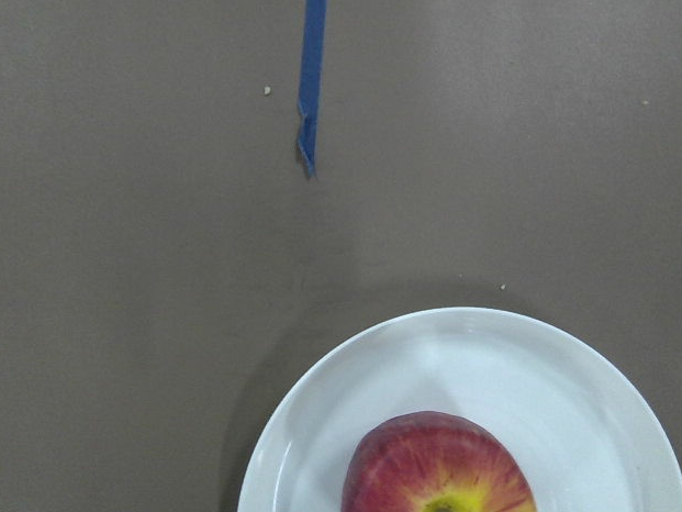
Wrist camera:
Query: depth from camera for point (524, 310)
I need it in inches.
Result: 9.3 inches
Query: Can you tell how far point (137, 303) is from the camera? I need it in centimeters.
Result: 23.6 centimeters
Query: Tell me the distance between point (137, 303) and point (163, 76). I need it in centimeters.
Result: 10.9 centimeters
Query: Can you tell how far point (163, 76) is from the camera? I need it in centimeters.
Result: 24.6 centimeters
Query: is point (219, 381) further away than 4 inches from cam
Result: yes
